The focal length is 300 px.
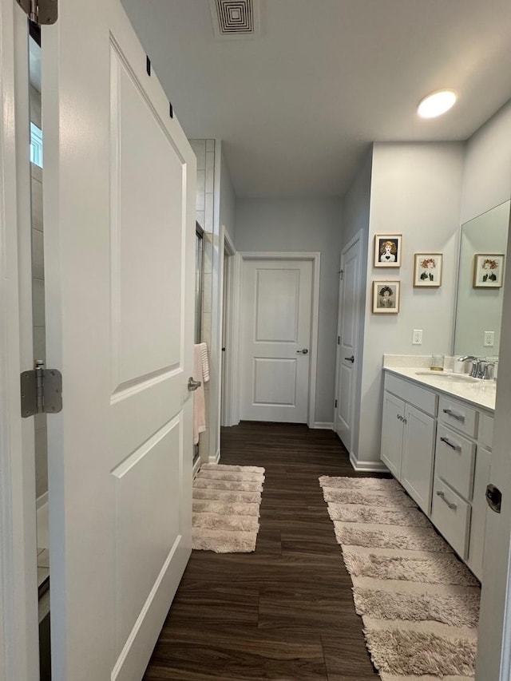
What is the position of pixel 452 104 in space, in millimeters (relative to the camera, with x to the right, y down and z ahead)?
(1254, -1506, 1912)

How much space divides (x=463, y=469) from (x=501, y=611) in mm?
1127

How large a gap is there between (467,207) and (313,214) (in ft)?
5.08

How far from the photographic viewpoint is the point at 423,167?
2371 mm

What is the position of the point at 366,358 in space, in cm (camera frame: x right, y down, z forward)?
(91, 15, 247)

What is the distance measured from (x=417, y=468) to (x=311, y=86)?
243 centimetres

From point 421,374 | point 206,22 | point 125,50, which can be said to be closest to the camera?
point 125,50

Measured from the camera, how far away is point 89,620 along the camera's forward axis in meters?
0.66

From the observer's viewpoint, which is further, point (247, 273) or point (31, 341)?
point (247, 273)

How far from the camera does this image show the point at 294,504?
1.98 metres

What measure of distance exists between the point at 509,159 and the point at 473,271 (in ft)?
2.35

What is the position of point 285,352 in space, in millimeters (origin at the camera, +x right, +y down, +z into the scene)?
(363, 145, 3635)

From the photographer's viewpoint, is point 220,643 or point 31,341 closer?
point 31,341

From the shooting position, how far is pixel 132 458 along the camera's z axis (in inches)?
34.3

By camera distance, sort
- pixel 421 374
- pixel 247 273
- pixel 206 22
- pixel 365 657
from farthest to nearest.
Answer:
pixel 247 273 → pixel 421 374 → pixel 206 22 → pixel 365 657

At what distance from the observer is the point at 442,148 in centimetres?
235

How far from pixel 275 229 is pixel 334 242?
694 mm

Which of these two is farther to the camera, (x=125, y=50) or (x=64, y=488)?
(x=125, y=50)

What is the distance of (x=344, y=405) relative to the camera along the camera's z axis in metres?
3.06

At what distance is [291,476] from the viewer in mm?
2375

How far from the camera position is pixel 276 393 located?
3.68 m

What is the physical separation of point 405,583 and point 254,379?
8.19ft

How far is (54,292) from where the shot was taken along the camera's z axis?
1.83ft
